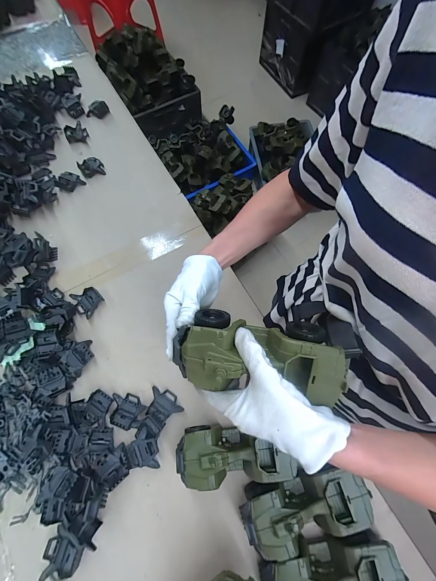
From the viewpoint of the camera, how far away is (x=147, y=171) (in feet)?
2.143

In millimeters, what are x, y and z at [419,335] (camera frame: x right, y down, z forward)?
(159, 36, 200)

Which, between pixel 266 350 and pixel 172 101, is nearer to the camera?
pixel 266 350

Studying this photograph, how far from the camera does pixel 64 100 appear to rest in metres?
0.671

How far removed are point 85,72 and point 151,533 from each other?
3.684ft

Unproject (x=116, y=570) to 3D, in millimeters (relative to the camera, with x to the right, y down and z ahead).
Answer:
(-158, 437, 396)

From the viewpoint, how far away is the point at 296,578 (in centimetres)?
34.3

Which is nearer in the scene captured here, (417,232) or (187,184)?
(417,232)

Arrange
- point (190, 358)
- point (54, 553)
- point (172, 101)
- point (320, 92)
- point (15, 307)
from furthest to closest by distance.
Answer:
1. point (320, 92)
2. point (172, 101)
3. point (15, 307)
4. point (54, 553)
5. point (190, 358)

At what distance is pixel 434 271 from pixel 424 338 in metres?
0.057

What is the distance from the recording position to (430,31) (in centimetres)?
15.5

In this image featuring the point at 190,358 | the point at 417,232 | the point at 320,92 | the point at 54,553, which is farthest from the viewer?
the point at 320,92

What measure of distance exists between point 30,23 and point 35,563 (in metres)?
1.405

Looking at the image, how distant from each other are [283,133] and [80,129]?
3.206 feet

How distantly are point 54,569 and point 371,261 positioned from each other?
2.009ft

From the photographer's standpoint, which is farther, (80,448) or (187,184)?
(187,184)

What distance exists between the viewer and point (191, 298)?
333 millimetres

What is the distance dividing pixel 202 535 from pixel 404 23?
2.115 feet

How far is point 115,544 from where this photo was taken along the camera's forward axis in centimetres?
40.4

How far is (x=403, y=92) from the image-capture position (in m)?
0.175

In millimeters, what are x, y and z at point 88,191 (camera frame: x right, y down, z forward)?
(-322, -245, 629)

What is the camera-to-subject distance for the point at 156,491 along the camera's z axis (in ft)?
1.411

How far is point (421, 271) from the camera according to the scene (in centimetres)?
17.9
